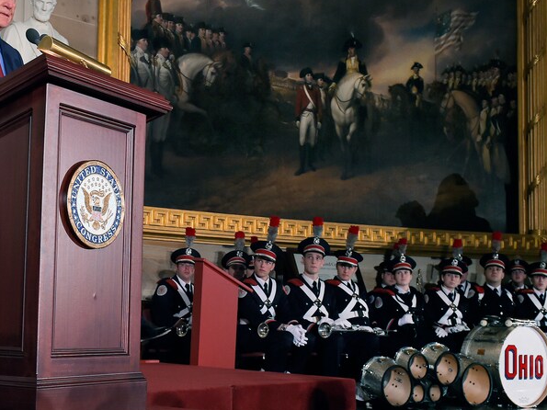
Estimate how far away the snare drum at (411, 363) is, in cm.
712.9
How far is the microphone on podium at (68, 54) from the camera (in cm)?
268.2
